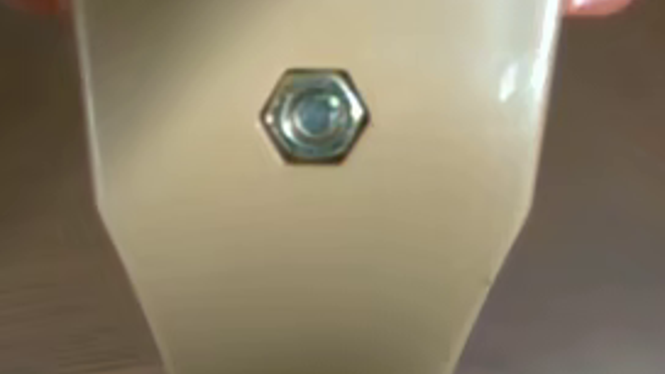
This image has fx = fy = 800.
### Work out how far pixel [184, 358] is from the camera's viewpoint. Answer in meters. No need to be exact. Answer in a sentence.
In camera coordinates, pixel [184, 358] has a depth of 0.07m.

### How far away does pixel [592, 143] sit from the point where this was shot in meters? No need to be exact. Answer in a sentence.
Pixel [592, 143] is at a depth of 0.27m.

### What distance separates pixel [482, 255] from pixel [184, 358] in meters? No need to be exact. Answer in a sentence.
Taking depth into account, pixel [482, 255] and pixel [184, 358] are 0.03m apart.

